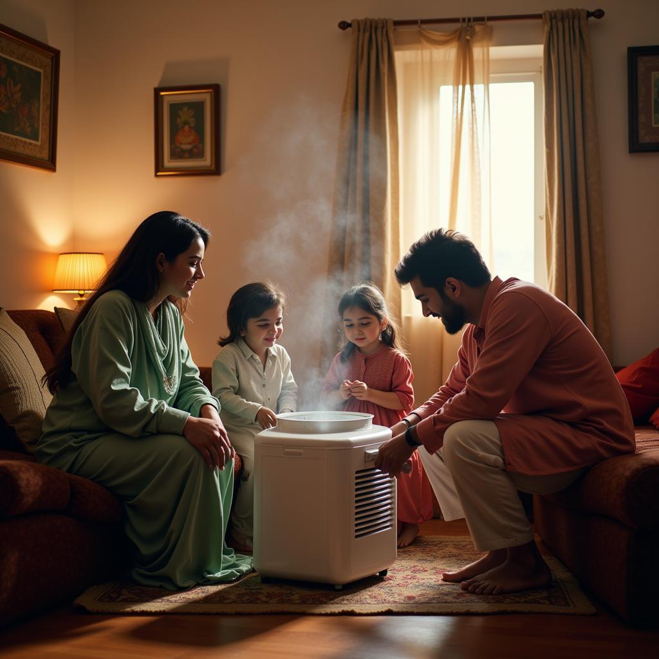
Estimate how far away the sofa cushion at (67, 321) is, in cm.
287.1
